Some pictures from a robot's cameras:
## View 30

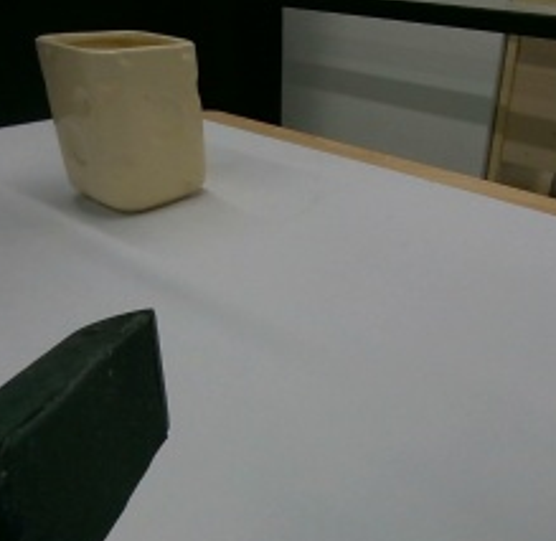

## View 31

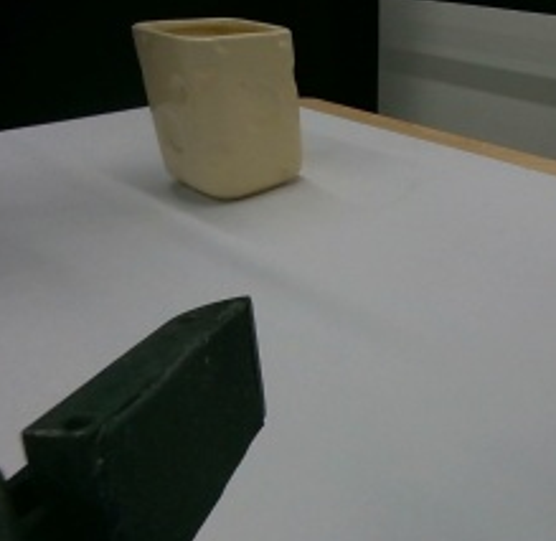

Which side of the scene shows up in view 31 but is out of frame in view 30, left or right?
left

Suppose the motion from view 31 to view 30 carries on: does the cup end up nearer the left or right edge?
left

